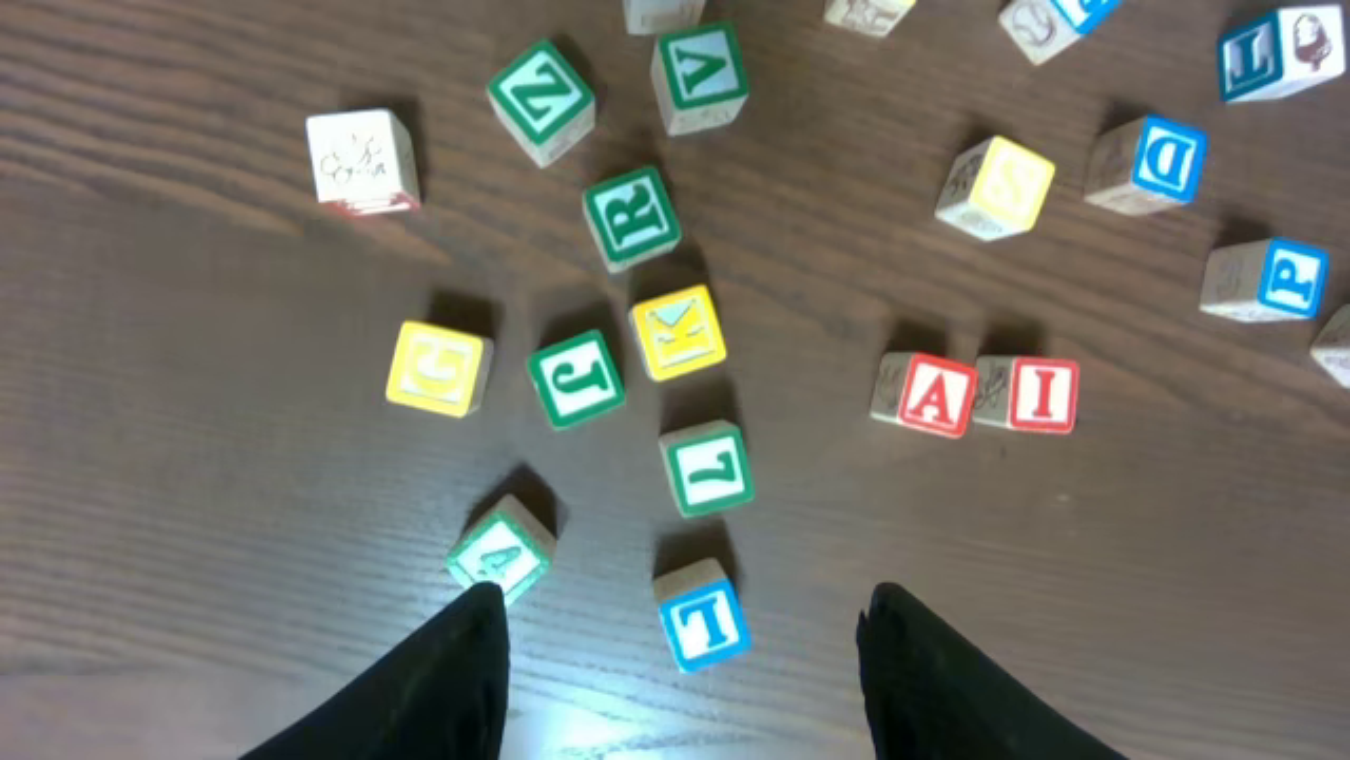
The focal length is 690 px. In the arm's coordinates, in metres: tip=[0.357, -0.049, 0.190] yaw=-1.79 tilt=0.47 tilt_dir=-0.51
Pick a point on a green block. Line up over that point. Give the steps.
Green block: at (574, 372)
Spot straight below the gripper: (610, 459)
Gap right in the picture ~ -0.015 m
Gap up in the picture ~ 0.037 m
Picture right, in the arm's axes = (cos(yaw), sin(yaw)) = (cos(-1.79), sin(-1.79)) = (-0.217, -0.976)
Picture up, in the arm's axes = (-sin(yaw), cos(yaw)) = (0.976, -0.217)
Move = gap right * picture right + gap up * picture up = -0.015 * (-0.217, -0.976) + 0.037 * (0.976, -0.217) = (0.039, 0.007) m
New position = tip + move = (0.357, -0.049) + (0.039, 0.007) = (0.396, -0.042) m
Distance to move = sqrt(0.039**2 + 0.007**2) = 0.040 m
Lined up to begin with (within 0.02 m)? 0.040 >= 0.02, so no
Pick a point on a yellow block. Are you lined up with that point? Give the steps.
Yellow block: at (678, 328)
Spot straight below the gripper: (610, 459)
Gap right in the picture ~ 0.024 m
Gap up in the picture ~ 0.053 m
Picture right, in the arm's axes = (cos(yaw), sin(yaw)) = (cos(-1.79), sin(-1.79)) = (-0.217, -0.976)
Picture up, in the arm's axes = (-sin(yaw), cos(yaw)) = (0.976, -0.217)
Move = gap right * picture right + gap up * picture up = 0.024 * (-0.217, -0.976) + 0.053 * (0.976, -0.217) = (0.047, -0.035) m
New position = tip + move = (0.357, -0.049) + (0.047, -0.035) = (0.404, -0.084) m
Distance to move = sqrt(0.047**2 + (-0.035)**2) = 0.059 m
Lined up (within 0.02 m)? 0.059 >= 0.02, so no
